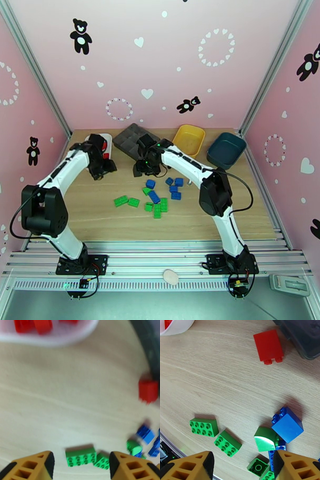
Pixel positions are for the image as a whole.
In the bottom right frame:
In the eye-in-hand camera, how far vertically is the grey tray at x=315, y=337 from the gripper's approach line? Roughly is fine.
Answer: 0.10 m up
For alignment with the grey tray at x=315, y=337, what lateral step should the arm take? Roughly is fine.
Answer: 0.07 m to the right
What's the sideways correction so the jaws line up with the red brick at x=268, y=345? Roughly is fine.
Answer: 0.03 m to the right
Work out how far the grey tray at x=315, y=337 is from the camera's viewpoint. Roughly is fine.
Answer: Around 0.09 m
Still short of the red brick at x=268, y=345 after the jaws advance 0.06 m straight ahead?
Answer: Yes
